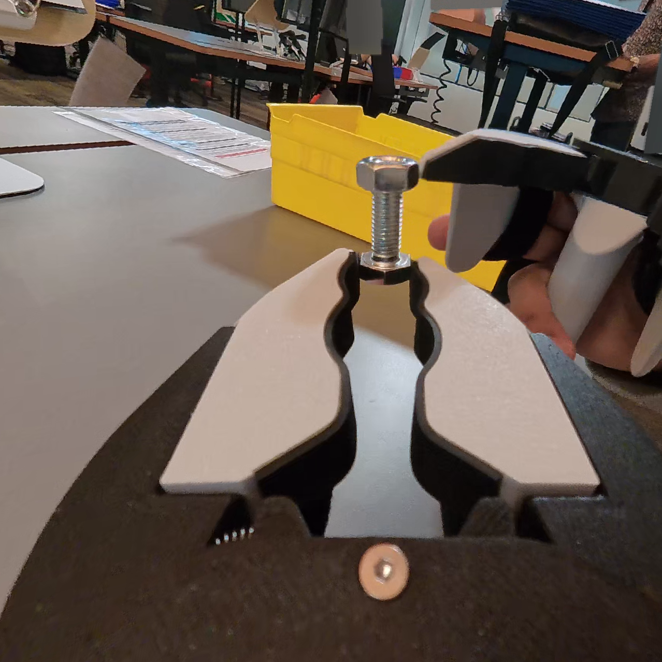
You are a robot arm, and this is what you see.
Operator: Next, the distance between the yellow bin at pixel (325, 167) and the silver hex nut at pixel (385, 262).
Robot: Around 309 mm, point to point.
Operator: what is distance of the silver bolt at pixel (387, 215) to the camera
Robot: The silver bolt at pixel (387, 215) sits about 122 mm away.
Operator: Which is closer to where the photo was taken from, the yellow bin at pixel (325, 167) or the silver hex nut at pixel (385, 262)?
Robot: The silver hex nut, it seems.
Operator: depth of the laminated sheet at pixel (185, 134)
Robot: It's about 630 mm away.
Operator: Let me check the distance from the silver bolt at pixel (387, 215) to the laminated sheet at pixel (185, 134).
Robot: Approximately 617 mm.
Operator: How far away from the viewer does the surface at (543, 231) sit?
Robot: Estimated at 181 mm.
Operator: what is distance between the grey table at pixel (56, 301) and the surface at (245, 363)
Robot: Just about 238 mm.
